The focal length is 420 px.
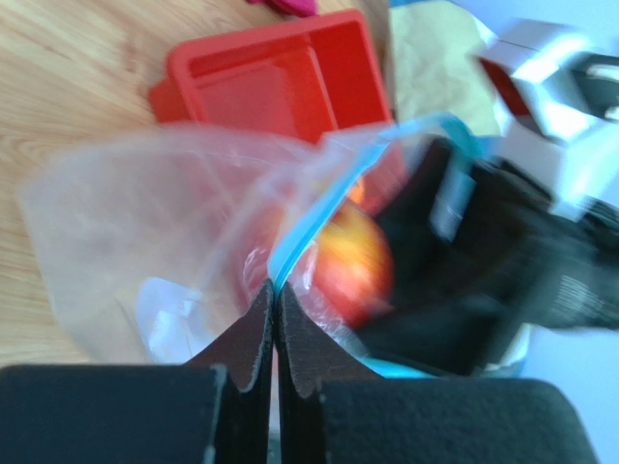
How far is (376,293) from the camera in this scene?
7.58 inches

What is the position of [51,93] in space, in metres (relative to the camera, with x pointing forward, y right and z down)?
(0.309, -0.200, -0.107)

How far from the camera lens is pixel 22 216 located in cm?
29.0

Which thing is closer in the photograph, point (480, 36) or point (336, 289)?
point (336, 289)

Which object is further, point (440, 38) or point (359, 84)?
point (440, 38)

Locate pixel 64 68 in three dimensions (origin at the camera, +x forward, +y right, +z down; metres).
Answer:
(0.316, -0.194, -0.130)

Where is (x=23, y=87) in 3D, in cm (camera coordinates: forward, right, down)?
(29.4, -21.3, -10.8)

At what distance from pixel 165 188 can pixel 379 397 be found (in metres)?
0.33

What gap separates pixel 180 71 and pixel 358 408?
0.32 meters

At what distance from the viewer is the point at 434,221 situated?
22.2 centimetres

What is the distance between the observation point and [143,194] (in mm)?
329

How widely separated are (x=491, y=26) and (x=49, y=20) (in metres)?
0.80

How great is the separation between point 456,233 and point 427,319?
5.7 centimetres

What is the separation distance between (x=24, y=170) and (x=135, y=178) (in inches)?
3.11

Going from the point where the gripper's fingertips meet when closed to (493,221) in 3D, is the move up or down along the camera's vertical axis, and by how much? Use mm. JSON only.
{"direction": "up", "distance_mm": 25}

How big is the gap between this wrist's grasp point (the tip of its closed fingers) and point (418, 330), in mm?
67

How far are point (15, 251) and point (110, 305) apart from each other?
3.07 inches

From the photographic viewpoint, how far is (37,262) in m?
0.30

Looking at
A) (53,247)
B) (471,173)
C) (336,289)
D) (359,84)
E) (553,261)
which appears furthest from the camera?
(359,84)

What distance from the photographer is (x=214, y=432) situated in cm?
3.2

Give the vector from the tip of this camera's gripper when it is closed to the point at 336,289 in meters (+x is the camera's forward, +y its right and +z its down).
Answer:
(0.036, 0.024, 0.005)

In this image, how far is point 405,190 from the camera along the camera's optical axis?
21.9 centimetres

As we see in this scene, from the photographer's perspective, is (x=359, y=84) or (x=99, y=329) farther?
(x=359, y=84)

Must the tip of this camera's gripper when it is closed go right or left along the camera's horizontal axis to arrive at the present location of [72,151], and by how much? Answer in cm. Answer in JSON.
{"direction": "left", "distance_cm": 17.7}

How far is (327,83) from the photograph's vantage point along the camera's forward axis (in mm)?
553

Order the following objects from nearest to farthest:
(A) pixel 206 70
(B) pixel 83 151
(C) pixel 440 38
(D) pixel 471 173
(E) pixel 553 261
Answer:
1. (E) pixel 553 261
2. (D) pixel 471 173
3. (B) pixel 83 151
4. (A) pixel 206 70
5. (C) pixel 440 38

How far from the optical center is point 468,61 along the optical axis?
2.019 feet
